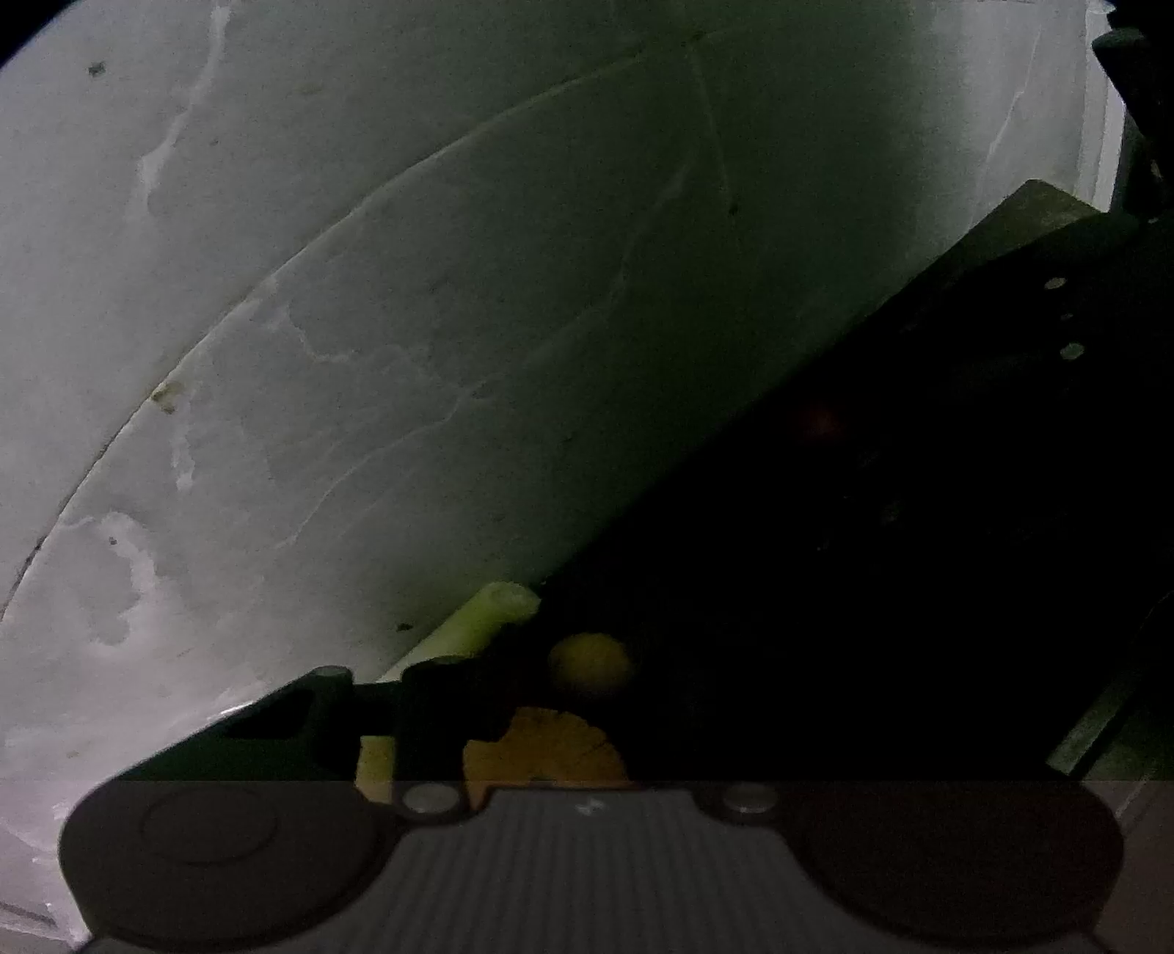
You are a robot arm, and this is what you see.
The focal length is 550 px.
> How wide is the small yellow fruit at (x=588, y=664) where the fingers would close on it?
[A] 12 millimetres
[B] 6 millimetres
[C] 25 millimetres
C
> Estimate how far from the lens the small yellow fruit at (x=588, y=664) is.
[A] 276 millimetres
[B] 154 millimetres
B
